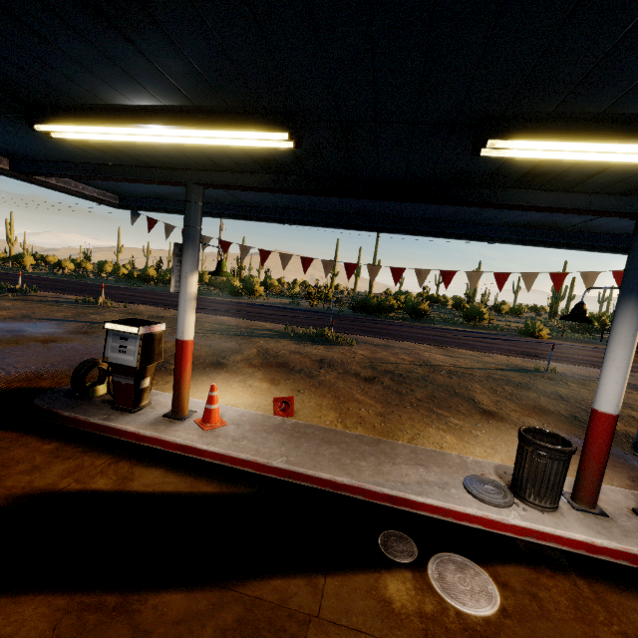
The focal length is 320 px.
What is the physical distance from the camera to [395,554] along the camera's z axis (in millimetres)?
3467

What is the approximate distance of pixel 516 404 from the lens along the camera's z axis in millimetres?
8516

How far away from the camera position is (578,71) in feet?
6.45

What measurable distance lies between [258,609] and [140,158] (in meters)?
5.70

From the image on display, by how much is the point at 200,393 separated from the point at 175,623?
192 inches

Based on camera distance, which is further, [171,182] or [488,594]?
[171,182]

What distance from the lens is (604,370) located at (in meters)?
4.20

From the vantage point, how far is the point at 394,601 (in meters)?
2.95

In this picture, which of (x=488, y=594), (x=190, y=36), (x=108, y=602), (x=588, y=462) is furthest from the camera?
(x=588, y=462)

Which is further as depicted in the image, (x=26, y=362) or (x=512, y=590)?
(x=26, y=362)

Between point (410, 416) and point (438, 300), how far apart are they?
1867 inches

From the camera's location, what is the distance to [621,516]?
427cm

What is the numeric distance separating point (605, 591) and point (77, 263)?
2480 inches

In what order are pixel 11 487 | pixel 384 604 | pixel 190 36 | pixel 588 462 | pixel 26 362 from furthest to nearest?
pixel 26 362, pixel 588 462, pixel 11 487, pixel 384 604, pixel 190 36

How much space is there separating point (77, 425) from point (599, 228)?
9436 mm

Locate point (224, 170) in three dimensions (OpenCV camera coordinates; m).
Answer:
(-1.44, -2.26, 4.87)

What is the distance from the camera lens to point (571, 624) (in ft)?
9.62

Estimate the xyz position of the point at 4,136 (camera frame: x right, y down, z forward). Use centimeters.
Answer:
(-443, -257, 449)

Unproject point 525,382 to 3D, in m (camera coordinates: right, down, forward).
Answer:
(6.74, 2.06, 10.40)

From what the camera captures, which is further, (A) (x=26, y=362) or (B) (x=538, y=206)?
(A) (x=26, y=362)

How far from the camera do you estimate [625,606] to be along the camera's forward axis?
3182 millimetres

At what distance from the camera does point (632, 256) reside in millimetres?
4008

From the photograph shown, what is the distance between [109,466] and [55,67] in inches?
176
